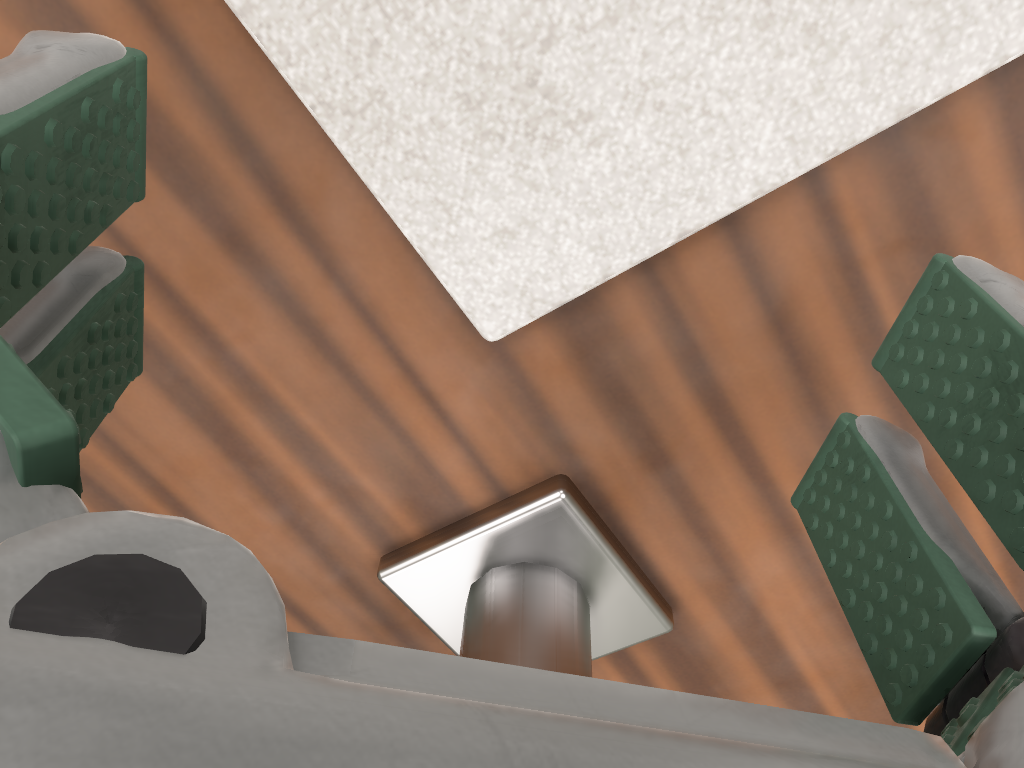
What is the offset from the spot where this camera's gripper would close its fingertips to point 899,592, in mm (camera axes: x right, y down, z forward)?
(53, 40, -12)

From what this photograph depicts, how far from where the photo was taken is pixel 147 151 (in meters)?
0.278

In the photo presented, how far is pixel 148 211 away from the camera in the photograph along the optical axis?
0.290 metres

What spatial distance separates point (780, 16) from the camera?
0.237 meters

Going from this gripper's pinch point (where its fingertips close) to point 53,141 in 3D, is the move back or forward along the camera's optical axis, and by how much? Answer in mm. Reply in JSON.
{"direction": "back", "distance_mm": 42}

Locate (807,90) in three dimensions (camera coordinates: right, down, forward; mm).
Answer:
(88, -87, 248)

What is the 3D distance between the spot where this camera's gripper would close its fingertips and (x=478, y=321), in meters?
0.169

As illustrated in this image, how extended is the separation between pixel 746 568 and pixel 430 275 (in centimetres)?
19.5

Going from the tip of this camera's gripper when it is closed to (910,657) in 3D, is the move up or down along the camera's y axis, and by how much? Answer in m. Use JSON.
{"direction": "down", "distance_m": 0.048}

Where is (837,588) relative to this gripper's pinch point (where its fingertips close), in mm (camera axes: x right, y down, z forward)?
(50, 43, 2)

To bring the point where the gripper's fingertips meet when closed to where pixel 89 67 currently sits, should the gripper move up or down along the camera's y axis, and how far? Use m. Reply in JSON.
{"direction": "up", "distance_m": 0.025}

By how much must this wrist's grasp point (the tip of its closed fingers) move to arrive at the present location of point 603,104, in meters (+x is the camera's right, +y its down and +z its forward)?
(0.026, -0.074, 0.124)

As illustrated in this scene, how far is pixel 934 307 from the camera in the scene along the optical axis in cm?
12.1

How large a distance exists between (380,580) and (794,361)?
0.199 metres

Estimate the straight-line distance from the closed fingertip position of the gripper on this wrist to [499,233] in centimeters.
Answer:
15.4

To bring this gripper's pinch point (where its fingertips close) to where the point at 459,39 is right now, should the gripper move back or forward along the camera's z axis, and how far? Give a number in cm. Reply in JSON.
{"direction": "forward", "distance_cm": 11.6}

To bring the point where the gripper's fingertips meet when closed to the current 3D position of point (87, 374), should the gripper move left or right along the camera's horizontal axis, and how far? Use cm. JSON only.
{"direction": "left", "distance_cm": 5.8}

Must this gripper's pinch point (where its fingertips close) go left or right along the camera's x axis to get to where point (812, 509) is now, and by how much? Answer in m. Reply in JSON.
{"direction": "right", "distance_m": 0.050}

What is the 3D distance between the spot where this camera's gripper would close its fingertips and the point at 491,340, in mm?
174

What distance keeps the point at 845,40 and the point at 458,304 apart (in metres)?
0.146
